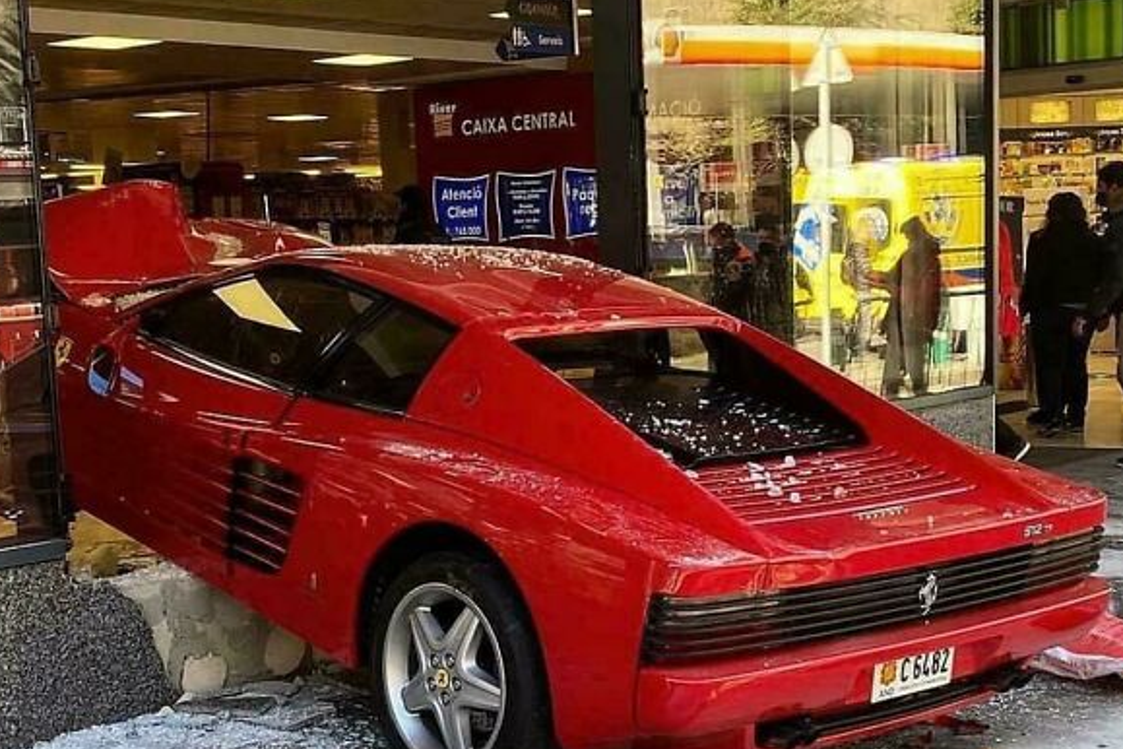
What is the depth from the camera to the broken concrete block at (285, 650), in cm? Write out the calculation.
Opposite edges: (280, 629), (280, 677)
Actual size across the line of sight ≈ 18.1 cm
Size in pixels = 677 - 629 = 48 px
Focal length ≈ 1740 px
Depth = focal length · actual size / size in pixels = 1740 · 18.1 / 48 = 656.1 cm
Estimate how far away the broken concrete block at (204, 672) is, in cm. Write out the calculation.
Opposite edges: (181, 675), (227, 675)
Actual size across the line of sight ≈ 16.8 cm
Size in pixels = 227 - 181 = 46 px
Depth = focal length · actual size / size in pixels = 1740 · 16.8 / 46 = 635.5 cm
